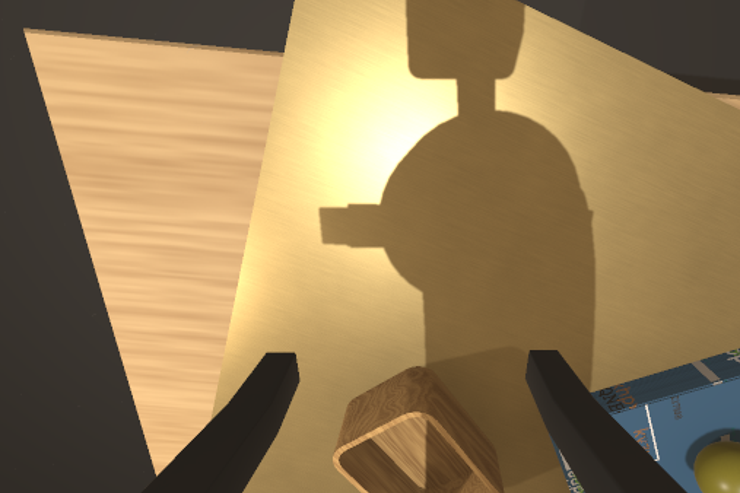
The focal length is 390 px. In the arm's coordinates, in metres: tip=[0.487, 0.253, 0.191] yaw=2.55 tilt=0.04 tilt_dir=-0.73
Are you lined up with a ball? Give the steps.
Ball: at (737, 479)
Spot straight below the gripper: (421, 246)
Error right in the picture ≈ 0.186 m
Error up in the picture ≈ -0.121 m
Picture right, in the arm's axes = (cos(yaw), sin(yaw)) = (cos(2.55), sin(2.55)) = (-0.830, 0.558)
Picture up, in the arm's axes = (-sin(yaw), cos(yaw)) = (-0.558, -0.830)
Move = error right × picture right + error up × picture up = 0.186 × (-0.830, 0.558) + (-0.121) × (-0.558, -0.830) = (-0.087, 0.204) m
Goal = tip + move = (0.487, 0.253) + (-0.087, 0.204) = (0.400, 0.457) m
Length of the move = √((-0.087)² + 0.204²) = 0.222 m
Lined up (within 0.02 m)? 0.222 ≥ 0.02, so no
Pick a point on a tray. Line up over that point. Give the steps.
Tray: at (421, 457)
Spot straight below the gripper: (421, 246)
Error right in the picture ≈ 0.001 m
Error up in the picture ≈ -0.168 m
Picture right, in the arm's axes = (cos(yaw), sin(yaw)) = (cos(2.55), sin(2.55)) = (-0.830, 0.558)
Picture up, in the arm's axes = (-sin(yaw), cos(yaw)) = (-0.558, -0.830)
Move = error right × picture right + error up × picture up = 0.001 × (-0.830, 0.558) + (-0.168) × (-0.558, -0.830) = (0.093, 0.140) m
Goal = tip + move = (0.487, 0.253) + (0.093, 0.140) = (0.580, 0.393) m
Length of the move = √(0.093² + 0.140²) = 0.168 m
Lined up to begin with (within 0.02 m)? 0.168 ≥ 0.02, so no
